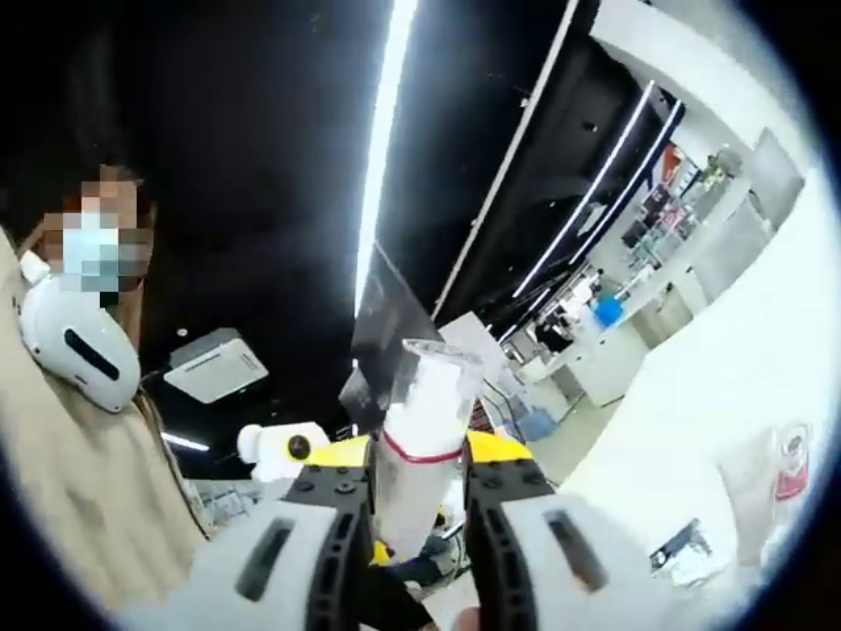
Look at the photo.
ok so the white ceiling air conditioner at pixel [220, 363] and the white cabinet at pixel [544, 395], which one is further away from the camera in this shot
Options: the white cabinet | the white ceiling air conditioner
the white cabinet
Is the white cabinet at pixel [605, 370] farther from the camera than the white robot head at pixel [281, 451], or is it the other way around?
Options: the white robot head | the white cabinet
the white cabinet
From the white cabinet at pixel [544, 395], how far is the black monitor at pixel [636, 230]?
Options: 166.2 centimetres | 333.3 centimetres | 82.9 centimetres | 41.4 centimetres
333.3 centimetres
